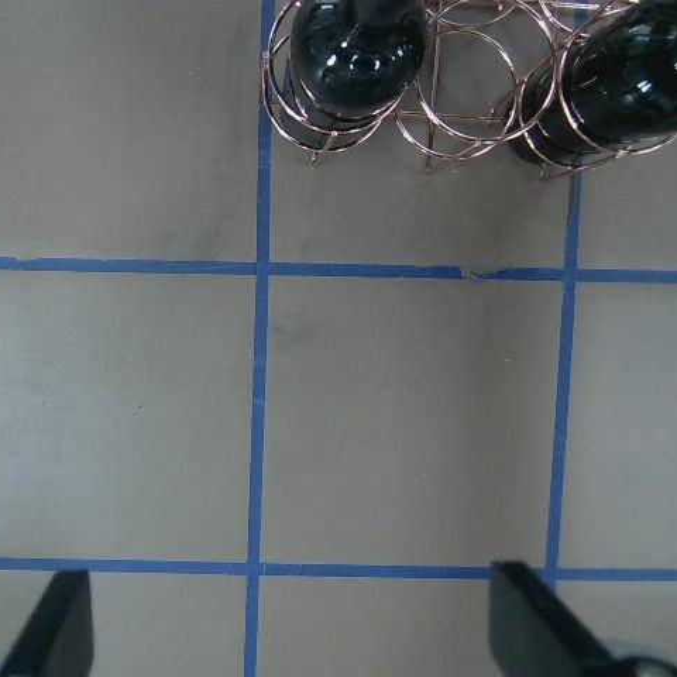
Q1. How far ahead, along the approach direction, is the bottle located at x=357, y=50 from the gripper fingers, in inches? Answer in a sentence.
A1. The approach-axis offset between the TCP and the bottle located at x=357, y=50 is 6.8 in.

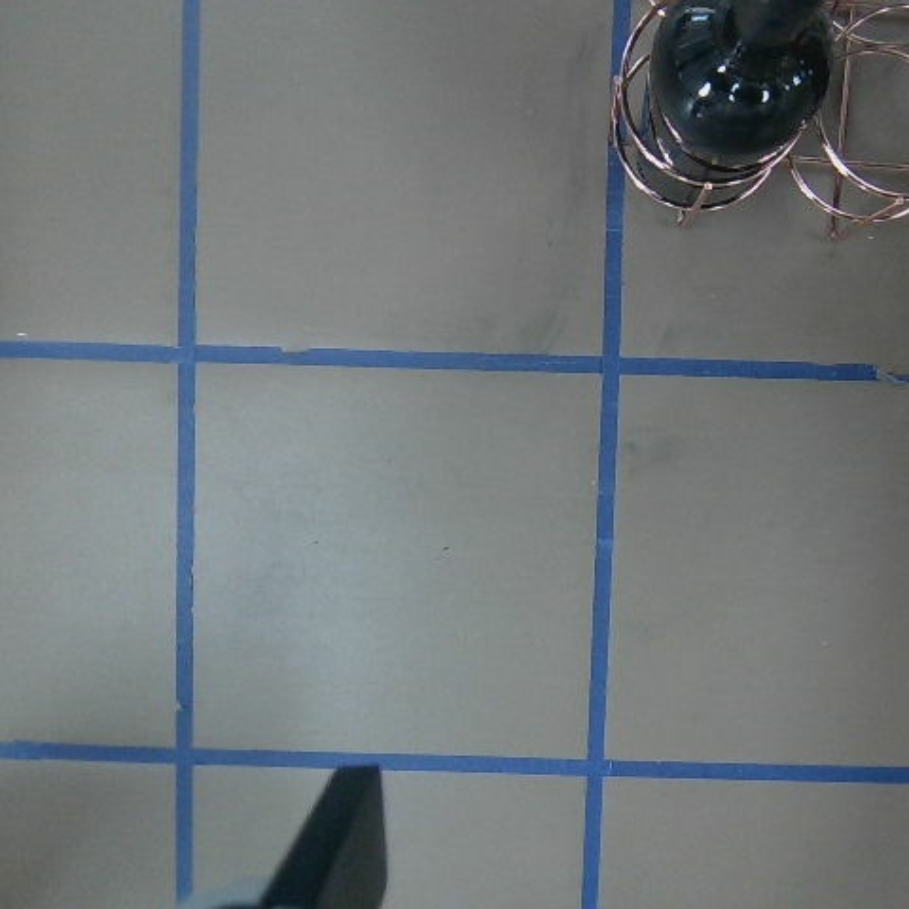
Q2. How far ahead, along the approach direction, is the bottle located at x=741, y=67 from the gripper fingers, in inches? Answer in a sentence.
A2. The approach-axis offset between the TCP and the bottle located at x=741, y=67 is 6.7 in.

